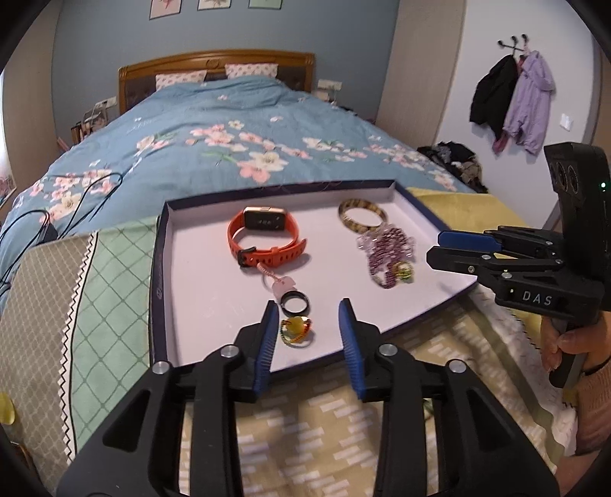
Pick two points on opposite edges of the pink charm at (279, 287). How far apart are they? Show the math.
True size ≈ 1.8 cm
Edges: (273, 293), (292, 279)
Apparent size = √((292 − 273)² + (293 − 279)²) = 24 px
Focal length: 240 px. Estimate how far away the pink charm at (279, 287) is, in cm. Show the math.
Depth = focal length × true size ÷ apparent size = 240 × 1.8 ÷ 24 = 18.0 cm
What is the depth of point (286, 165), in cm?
52.0
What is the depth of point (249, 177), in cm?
43.6
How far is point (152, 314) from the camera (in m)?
0.118
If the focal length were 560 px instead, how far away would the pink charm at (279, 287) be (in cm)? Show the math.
Depth = focal length × true size ÷ apparent size = 560 × 1.8 ÷ 24 = 42.0 cm
